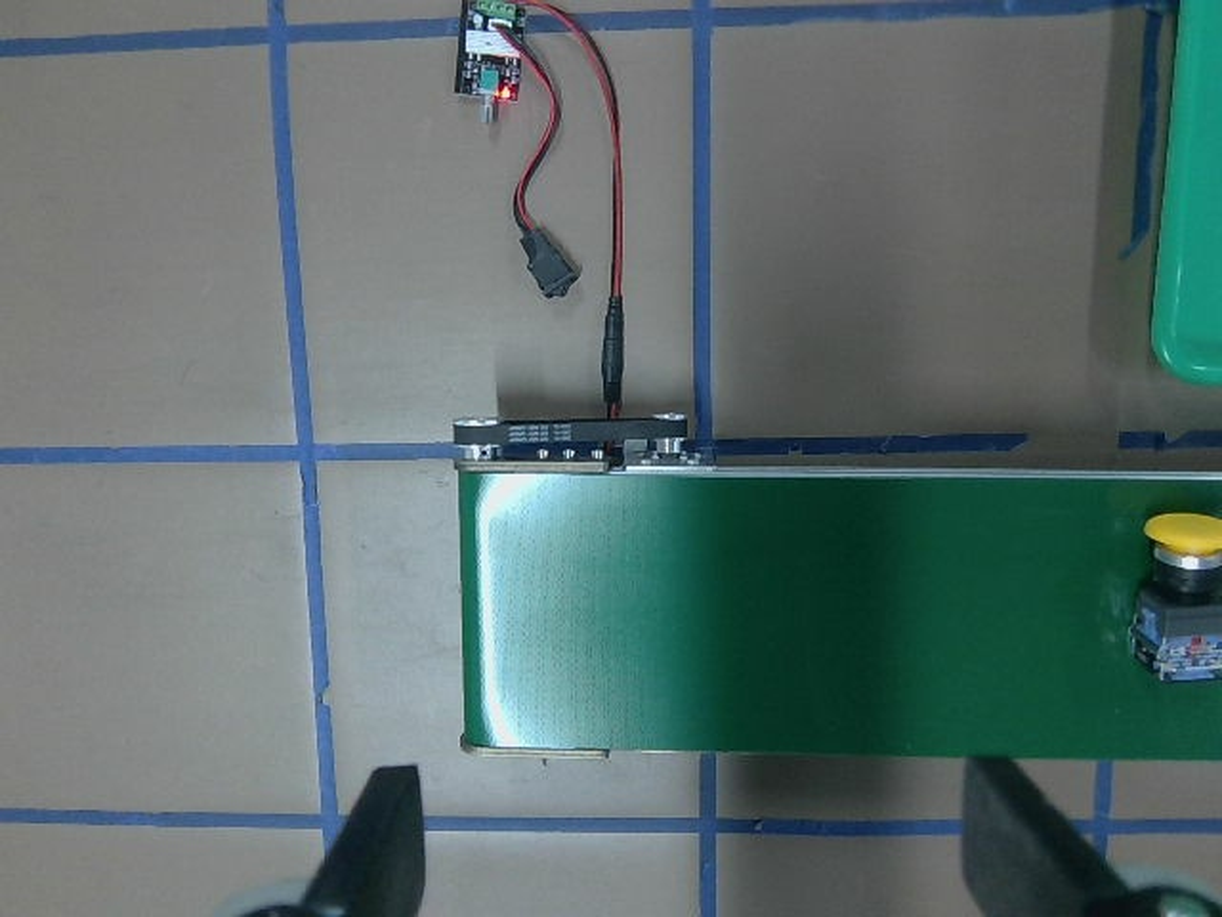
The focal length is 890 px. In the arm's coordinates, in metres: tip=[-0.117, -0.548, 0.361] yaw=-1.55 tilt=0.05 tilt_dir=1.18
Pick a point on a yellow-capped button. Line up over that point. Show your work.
Yellow-capped button: at (1186, 533)
Spot straight below the gripper: (669, 518)
Offset right in the picture ≈ 0.253 m
Offset up in the picture ≈ -0.009 m
Picture right, in the arm's axes = (cos(yaw), sin(yaw)) = (cos(-1.55), sin(-1.55)) = (0.021, -1.000)
Picture up, in the arm's axes = (-sin(yaw), cos(yaw)) = (1.000, 0.021)
Move = offset right · picture right + offset up · picture up = 0.253 · (0.021, -1.000) + (-0.009) · (1.000, 0.021) = (-0.004, -0.253) m
New position = tip + move = (-0.117, -0.548) + (-0.004, -0.253) = (-0.121, -0.801) m
Length of the move = √((-0.004)² + (-0.253)²) = 0.253 m
Already lined up (within 0.02 m)? 0.253 ≥ 0.02, so no
